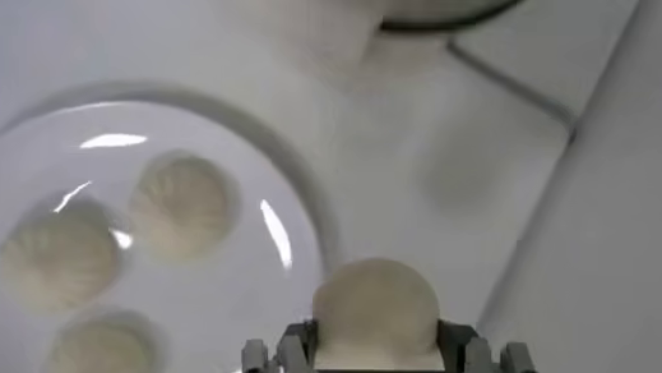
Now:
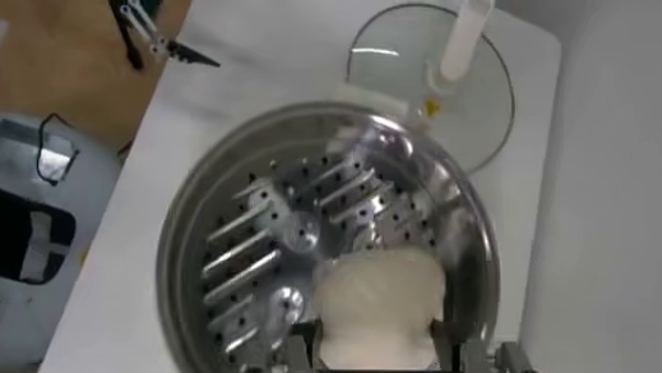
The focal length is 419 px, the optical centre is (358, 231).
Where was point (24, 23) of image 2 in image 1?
out of view
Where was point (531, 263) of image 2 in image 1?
[627, 33]
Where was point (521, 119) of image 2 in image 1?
out of view
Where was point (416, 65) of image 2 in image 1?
out of view
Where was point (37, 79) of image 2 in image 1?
out of view
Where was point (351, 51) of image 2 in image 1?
out of view
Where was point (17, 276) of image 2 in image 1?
out of view
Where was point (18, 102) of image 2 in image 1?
out of view
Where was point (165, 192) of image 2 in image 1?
out of view
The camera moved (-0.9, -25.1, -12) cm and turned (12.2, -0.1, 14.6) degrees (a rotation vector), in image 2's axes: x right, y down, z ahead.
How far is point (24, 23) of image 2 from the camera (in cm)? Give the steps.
In image 1: out of view, so can't triangulate
Depth ≈ 125.5 cm
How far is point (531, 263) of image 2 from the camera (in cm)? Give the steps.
In image 1: (627, 33)
Lens distortion: small
With the camera's turn undone = (627, 33) rotated by (-12.2, 0.1, -14.6) degrees = (562, 78)
Parallax in y = 78 − 263 = -185 px
Pixels from centre = 78 − 231 = -153 px
Depth = (focal length × move down − pixels from centre × move ahead) / parallax = (419 × (-25.1) − (-153) × (-12)) / (-185) = (-10516.9 − 1836) / (-185) = -12352.9 / (-185) = 66.8 cm
